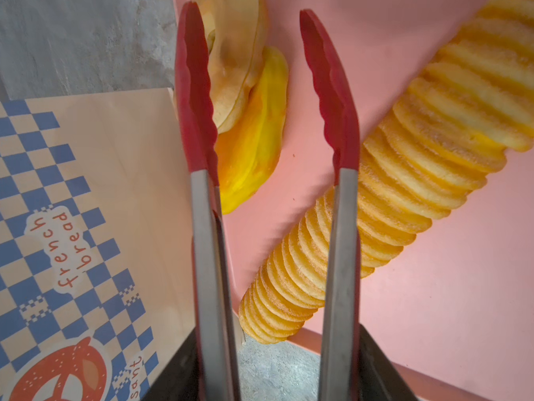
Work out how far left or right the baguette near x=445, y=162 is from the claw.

0.081 meters to the right

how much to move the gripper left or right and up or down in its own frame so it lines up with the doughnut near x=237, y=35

0.025 meters to the left, 0.090 meters up

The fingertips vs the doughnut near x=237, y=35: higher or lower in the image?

lower

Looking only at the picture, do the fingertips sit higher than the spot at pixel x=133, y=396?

yes

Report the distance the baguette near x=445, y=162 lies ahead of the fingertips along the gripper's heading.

0.059 meters

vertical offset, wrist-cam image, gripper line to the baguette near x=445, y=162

0.039 meters up

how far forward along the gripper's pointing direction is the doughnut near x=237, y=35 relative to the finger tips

0.106 meters

